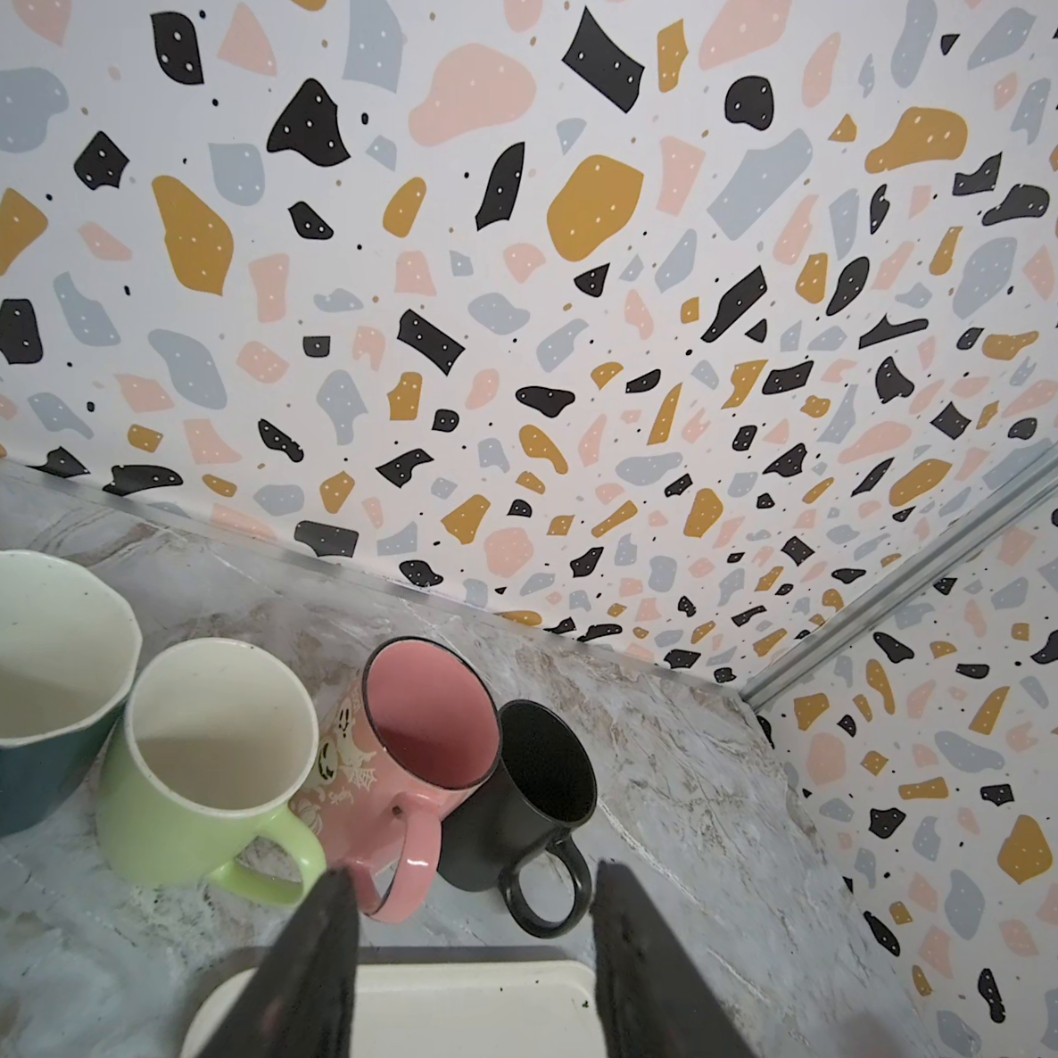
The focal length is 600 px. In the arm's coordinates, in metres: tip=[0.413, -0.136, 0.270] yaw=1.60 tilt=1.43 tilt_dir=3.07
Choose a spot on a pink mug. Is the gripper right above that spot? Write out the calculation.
Pink mug: pixel (420, 731)
Where the gripper would land: below the image
Gap right in the image ≈ 0.085 m
Gap up in the image ≈ 0.197 m
Image right, in the arm's axes = (cos(yaw), sin(yaw)) = (cos(1.60), sin(1.60)) = (-0.029, 1.000)
Image up, in the arm's axes = (-sin(yaw), cos(yaw)) = (-1.000, -0.029)
Move = gap right · image right + gap up · image up = 0.085 · (-0.029, 1.000) + 0.197 · (-1.000, -0.029) = (-0.199, 0.079) m
Goal = tip + move = (0.413, -0.136) + (-0.199, 0.079) = (0.214, -0.057) m
Length of the move = √((-0.199)² + 0.079²) = 0.214 m
Lined up (within 0.02 m)? 0.214 ≥ 0.02, so no
